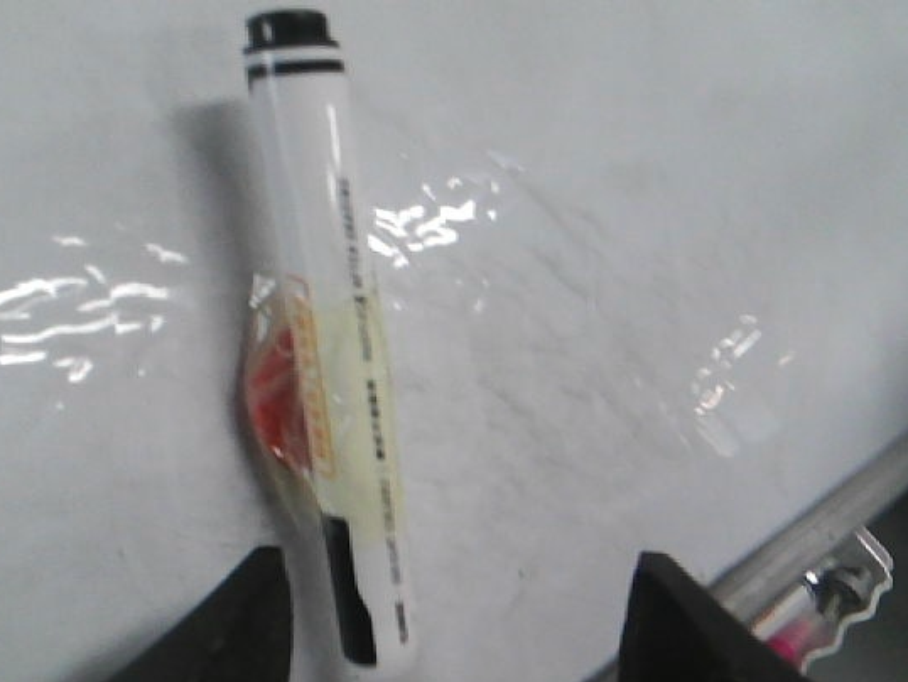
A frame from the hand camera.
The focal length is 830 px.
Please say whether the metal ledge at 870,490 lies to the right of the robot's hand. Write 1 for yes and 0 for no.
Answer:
1
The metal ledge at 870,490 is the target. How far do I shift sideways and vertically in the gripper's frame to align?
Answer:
6.2 inches right, then 3.3 inches down
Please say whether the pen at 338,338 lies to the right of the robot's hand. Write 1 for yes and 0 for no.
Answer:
0
